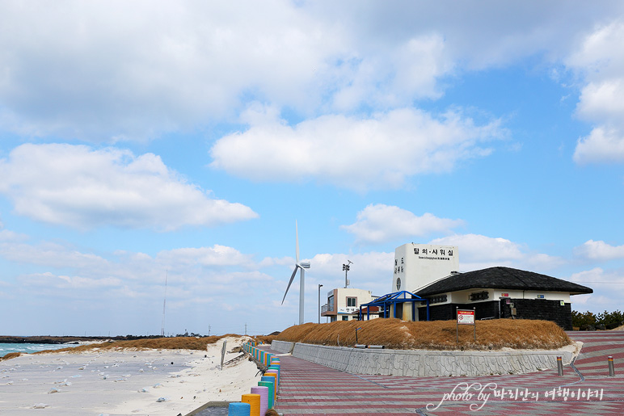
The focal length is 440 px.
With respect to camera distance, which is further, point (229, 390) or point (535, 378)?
point (229, 390)

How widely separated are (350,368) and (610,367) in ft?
41.3

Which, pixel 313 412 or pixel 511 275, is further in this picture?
pixel 511 275

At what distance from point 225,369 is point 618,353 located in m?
30.7

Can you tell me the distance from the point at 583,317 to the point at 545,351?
28.6m

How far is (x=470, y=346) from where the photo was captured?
22547 millimetres

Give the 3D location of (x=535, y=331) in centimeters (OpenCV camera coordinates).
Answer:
(1270, 703, 2505)

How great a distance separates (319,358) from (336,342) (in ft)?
6.18

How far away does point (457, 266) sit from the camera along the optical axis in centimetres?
5559

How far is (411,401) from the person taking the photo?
537 inches

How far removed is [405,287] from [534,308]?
18458 mm

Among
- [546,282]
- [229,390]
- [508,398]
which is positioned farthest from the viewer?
[546,282]

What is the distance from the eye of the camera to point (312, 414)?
442 inches

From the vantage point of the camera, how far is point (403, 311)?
4628cm

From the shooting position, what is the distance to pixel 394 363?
22.2 metres

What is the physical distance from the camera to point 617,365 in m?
21.9

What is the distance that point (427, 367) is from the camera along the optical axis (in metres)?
21.7

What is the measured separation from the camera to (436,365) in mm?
21562

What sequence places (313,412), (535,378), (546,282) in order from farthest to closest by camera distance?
(546,282) → (535,378) → (313,412)

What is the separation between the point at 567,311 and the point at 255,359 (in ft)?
85.7

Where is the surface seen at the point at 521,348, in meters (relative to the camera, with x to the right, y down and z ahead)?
(11.13, 7.46, 23.39)

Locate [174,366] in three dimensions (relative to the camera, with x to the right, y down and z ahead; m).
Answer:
(-16.12, 18.64, 51.88)

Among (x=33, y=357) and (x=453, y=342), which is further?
(x=33, y=357)
